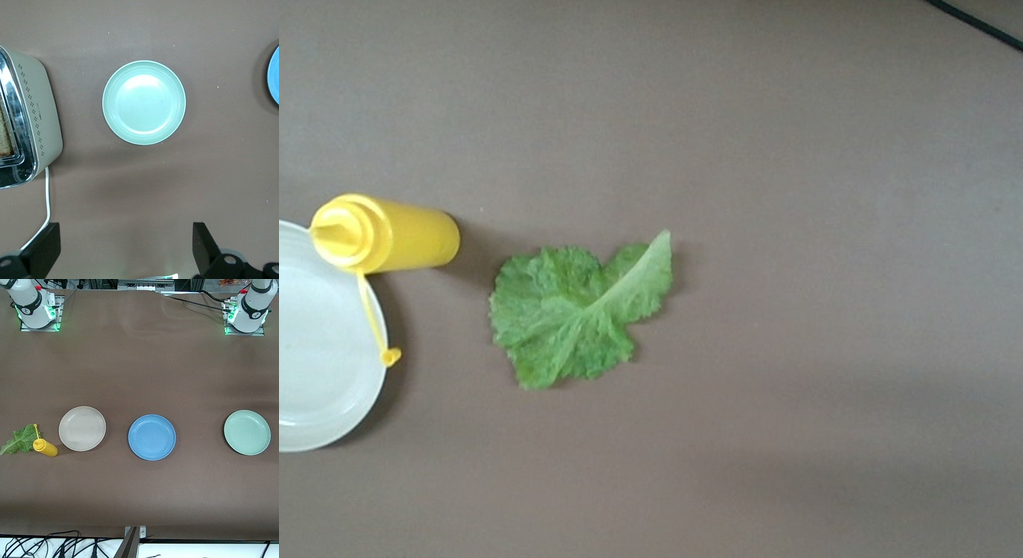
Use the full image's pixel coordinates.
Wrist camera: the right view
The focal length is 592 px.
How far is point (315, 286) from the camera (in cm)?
50.0
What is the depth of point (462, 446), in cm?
52.8
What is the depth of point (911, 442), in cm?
50.4
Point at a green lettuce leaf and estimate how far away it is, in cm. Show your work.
Pixel: (574, 309)
Edges: (490, 326), (664, 301)
Size in the image = √((664 - 490)² + (326 - 301)²) = 176 px
Actual size ≈ 14.6 cm
Depth = focal length × actual size / size in the image = 592 × 14.6 / 176 = 49.1 cm
